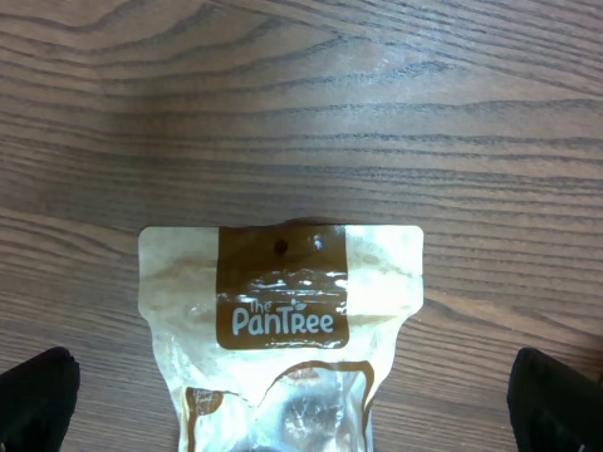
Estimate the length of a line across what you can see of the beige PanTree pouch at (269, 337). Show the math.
Real size ≈ 13.7 cm
Endpoints: (152, 337), (396, 337)
Size in the image = 396 - 152 = 244 px
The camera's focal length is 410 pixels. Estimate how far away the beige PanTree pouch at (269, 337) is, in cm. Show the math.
Depth = focal length * real size / size in the image = 410 * 13.7 / 244 = 23.0 cm
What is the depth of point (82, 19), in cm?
19.4
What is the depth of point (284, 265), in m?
0.217
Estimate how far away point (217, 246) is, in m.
0.221
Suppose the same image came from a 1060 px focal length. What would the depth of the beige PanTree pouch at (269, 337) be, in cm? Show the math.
Depth = focal length * real size / size in the image = 1060 * 13.7 / 244 = 59.5 cm
